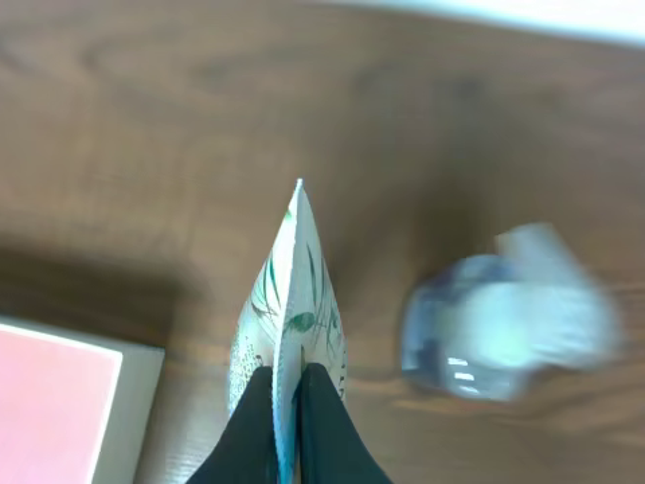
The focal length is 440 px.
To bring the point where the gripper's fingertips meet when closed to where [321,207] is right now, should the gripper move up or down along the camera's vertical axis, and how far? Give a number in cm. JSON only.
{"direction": "up", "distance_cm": 6.2}

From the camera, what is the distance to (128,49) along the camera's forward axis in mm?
370

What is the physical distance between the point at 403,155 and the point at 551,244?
138 millimetres

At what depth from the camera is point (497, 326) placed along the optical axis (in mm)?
210

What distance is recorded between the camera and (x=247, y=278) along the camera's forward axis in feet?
1.090

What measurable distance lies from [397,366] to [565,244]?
0.558 ft

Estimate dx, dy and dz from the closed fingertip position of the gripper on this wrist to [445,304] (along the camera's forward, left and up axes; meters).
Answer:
(0.154, -0.075, 0.000)

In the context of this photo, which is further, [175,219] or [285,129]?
[285,129]

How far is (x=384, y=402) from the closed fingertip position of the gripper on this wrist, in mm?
245

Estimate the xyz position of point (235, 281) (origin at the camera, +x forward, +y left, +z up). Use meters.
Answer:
(0.331, 0.067, -0.030)

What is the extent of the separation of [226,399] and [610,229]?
0.333 metres

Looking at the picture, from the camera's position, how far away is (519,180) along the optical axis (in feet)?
1.225

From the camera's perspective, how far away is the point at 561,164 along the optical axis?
1.248ft

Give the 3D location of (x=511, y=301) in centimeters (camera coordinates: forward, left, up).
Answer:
(21.1, -8.8, -2.8)

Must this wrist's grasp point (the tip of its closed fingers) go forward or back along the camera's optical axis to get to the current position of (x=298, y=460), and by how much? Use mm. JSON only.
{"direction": "back", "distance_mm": 17}

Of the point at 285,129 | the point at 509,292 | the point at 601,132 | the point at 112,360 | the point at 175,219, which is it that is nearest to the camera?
the point at 509,292

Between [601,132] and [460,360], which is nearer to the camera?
[460,360]

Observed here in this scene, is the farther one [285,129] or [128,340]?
[285,129]

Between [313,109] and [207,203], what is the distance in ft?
0.397

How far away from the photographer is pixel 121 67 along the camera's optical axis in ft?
1.197

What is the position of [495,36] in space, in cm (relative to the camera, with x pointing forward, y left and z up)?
(40.5, -15.6, 18.6)

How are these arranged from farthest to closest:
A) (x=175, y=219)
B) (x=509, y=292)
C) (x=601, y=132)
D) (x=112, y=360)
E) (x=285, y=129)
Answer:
(x=601, y=132) → (x=285, y=129) → (x=175, y=219) → (x=112, y=360) → (x=509, y=292)

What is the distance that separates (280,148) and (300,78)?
0.069 meters

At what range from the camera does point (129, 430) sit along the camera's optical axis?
0.261 metres

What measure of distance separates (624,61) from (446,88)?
168 millimetres

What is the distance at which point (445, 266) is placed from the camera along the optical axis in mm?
349

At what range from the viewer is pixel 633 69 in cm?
41.0
